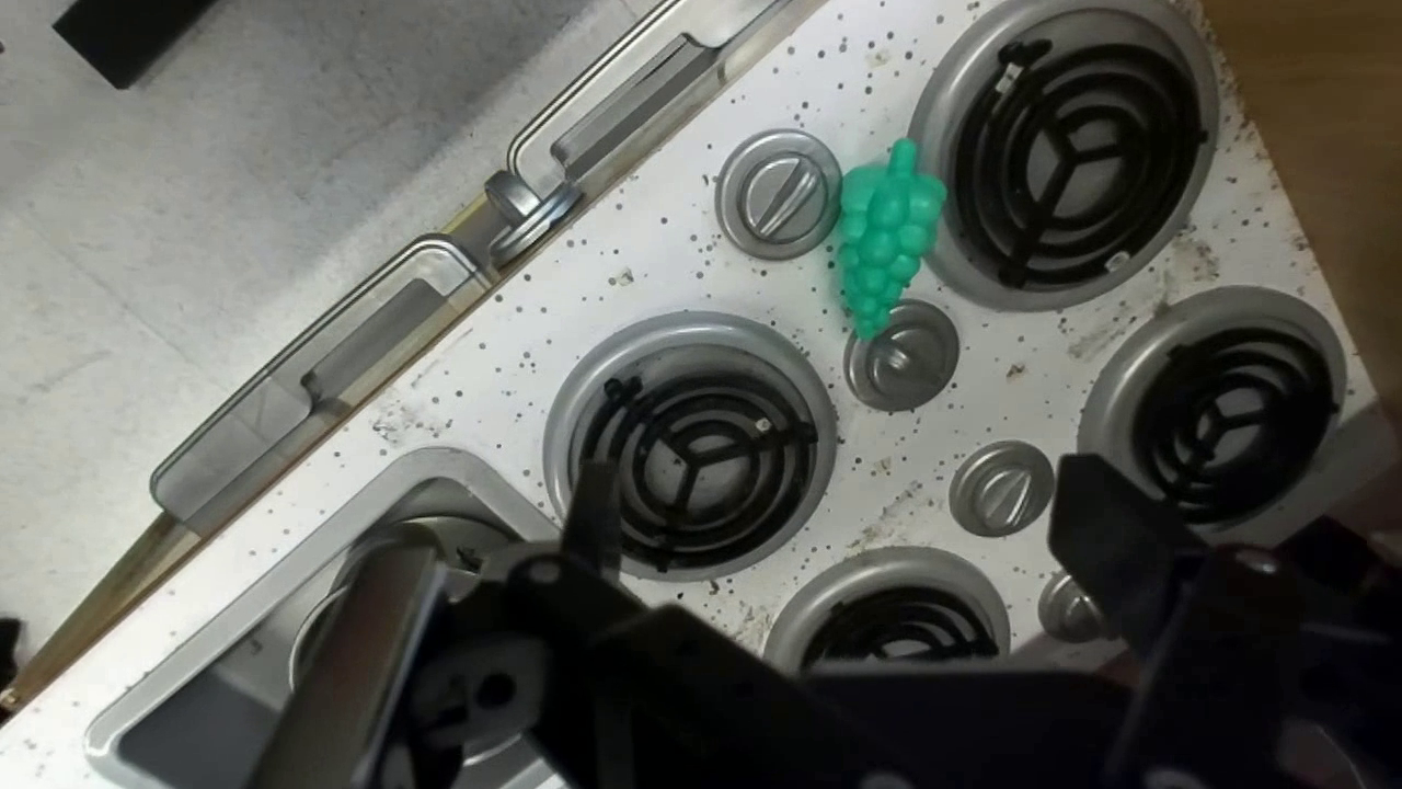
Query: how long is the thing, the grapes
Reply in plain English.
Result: From one end to the other, the grapes is roughly 84 mm.
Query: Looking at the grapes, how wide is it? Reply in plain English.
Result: From the image, the width of the grapes is estimated at 40 mm.
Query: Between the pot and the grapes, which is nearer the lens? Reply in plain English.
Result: Of the two, the grapes and the pot, the one nearest the camera is the grapes.
